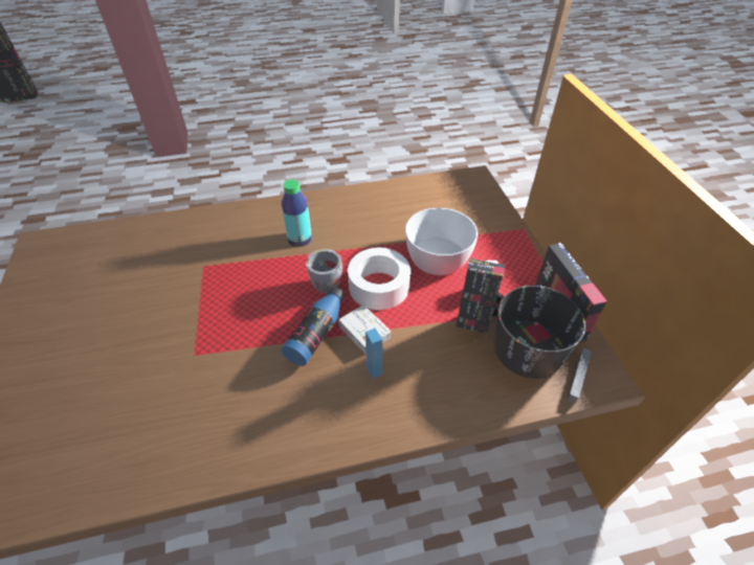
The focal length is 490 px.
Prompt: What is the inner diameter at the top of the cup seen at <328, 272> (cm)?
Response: 5.4 centimetres.

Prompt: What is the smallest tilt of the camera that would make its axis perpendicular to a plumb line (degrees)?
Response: 47 deg.

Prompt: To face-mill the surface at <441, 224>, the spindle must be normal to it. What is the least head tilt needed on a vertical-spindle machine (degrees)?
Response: 77 deg.

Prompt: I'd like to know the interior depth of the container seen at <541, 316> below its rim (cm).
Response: 8.3 centimetres.

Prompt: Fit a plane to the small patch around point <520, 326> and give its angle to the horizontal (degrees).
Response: 0 deg.

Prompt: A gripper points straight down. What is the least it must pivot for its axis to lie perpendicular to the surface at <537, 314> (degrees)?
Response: 85 deg.

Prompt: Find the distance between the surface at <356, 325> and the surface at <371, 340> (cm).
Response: 12.0 centimetres.

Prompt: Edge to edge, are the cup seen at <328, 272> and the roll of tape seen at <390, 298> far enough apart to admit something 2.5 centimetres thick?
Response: Nope.

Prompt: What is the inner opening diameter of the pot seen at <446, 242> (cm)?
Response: 13.4 centimetres.

